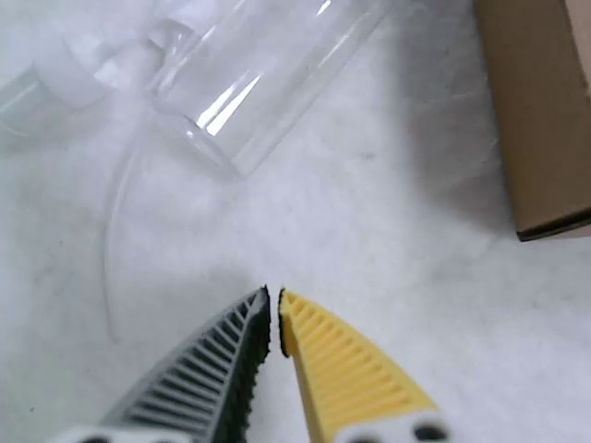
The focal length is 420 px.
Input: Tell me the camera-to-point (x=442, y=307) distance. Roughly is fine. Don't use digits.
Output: Seventeen centimetres.
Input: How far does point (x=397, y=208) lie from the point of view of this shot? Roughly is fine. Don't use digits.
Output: Eighteen centimetres.
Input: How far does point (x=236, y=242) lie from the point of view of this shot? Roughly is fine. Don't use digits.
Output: Eighteen centimetres.
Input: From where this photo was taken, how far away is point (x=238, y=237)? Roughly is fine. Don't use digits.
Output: Eighteen centimetres.
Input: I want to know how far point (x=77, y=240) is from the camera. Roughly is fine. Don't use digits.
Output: Nineteen centimetres.
